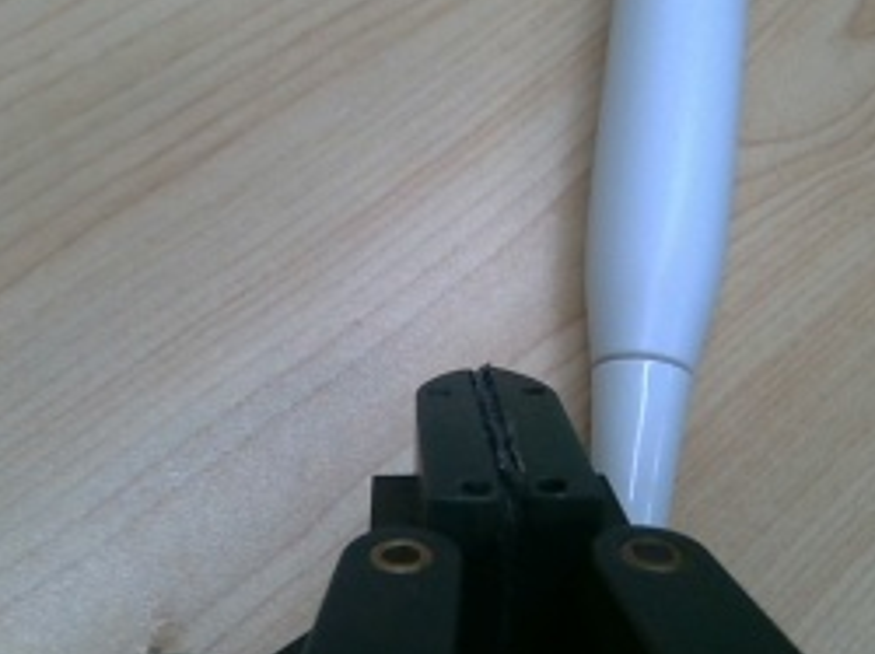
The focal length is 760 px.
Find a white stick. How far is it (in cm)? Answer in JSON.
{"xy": [663, 201], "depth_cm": 13.3}
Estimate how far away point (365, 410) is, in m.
0.133
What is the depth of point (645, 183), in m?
0.135
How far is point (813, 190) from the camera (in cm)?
15.3
